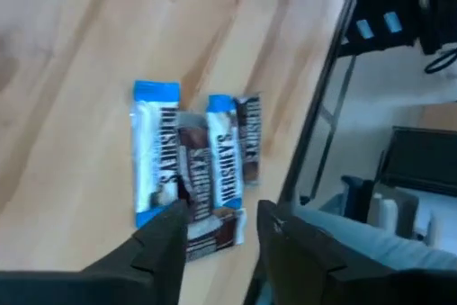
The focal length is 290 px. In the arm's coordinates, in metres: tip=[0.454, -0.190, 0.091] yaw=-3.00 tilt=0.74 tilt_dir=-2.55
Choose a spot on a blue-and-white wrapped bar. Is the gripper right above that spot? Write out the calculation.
Blue-and-white wrapped bar: pixel (156, 148)
Where the gripper would land: (117, 188)
Offset right in the image: about 0.023 m
Offset up in the image: about 0.026 m
Image right, in the arm's axes = (cos(yaw), sin(yaw)) = (cos(-3.00), sin(-3.00)) = (-0.990, -0.141)
Image up, in the arm's axes = (-sin(yaw), cos(yaw)) = (0.141, -0.990)
Move = offset right * image right + offset up * image up = 0.023 * (-0.990, -0.141) + 0.026 * (0.141, -0.990) = (-0.019, -0.029) m
Goal = tip + move = (0.454, -0.190) + (-0.019, -0.029) = (0.435, -0.219) m
Length of the move = sqrt((-0.019)^2 + (-0.029)^2) = 0.035 m
Lined up (within 0.02 m)? 0.035 >= 0.02, so no
